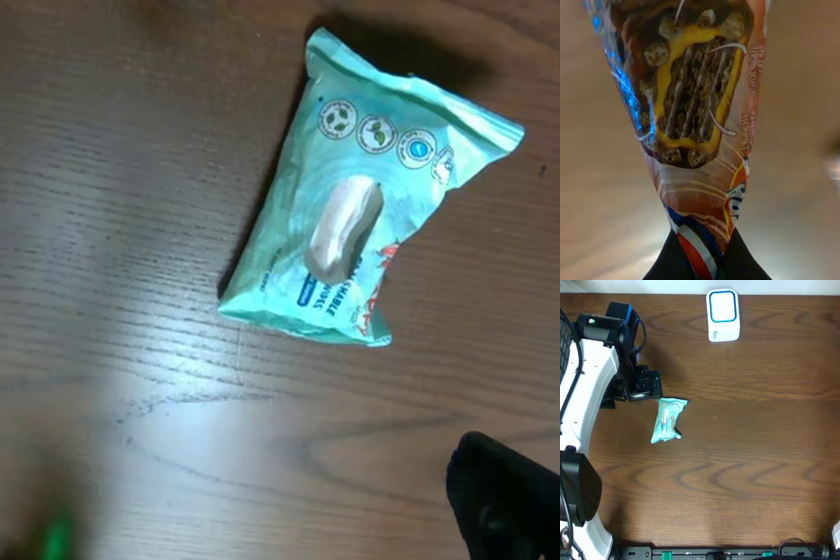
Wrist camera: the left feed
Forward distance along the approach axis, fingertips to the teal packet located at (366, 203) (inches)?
4.4 inches from the fingertips.
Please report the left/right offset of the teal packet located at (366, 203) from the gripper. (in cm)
Something like 6.1 centimeters right.
